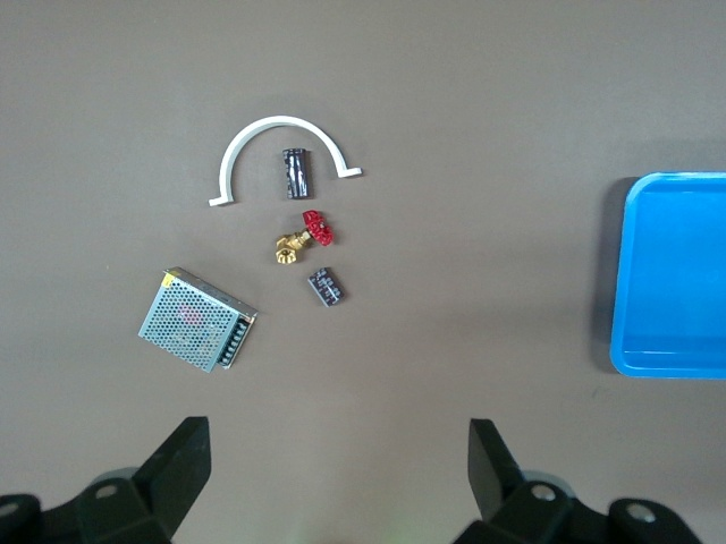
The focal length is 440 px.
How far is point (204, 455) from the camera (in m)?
0.147
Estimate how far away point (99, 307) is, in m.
0.624
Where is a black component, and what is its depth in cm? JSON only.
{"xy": [296, 158], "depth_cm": 55.4}
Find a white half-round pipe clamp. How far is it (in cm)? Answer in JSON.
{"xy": [251, 130], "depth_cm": 55.5}
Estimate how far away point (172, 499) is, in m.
0.123
